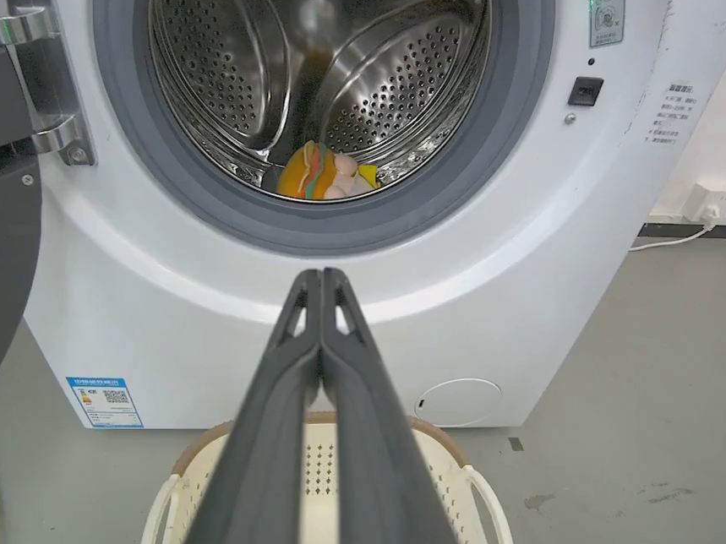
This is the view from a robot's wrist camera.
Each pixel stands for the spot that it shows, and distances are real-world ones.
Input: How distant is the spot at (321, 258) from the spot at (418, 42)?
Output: Around 0.441 m.
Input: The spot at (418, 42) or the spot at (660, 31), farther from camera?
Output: The spot at (418, 42).
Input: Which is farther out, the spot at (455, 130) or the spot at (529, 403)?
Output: The spot at (529, 403).
